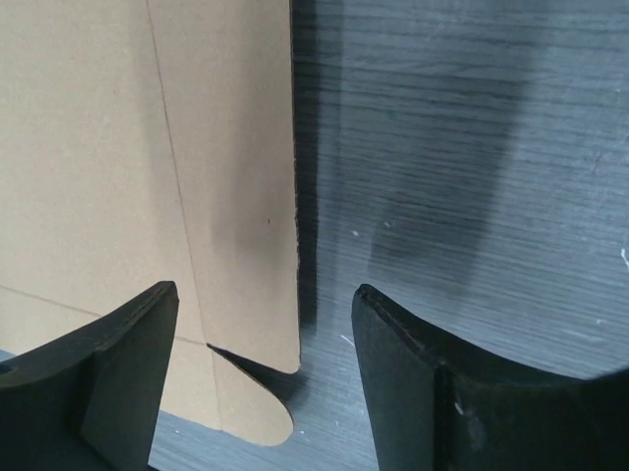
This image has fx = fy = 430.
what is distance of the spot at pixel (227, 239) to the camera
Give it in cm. about 17.5 centimeters
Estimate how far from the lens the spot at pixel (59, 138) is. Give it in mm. about 180 millimeters
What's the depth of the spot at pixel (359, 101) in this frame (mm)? about 133 millimeters
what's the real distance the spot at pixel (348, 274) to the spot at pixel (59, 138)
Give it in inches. about 5.5 inches
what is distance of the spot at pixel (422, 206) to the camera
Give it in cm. about 14.2 centimeters
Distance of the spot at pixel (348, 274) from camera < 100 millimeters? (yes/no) no
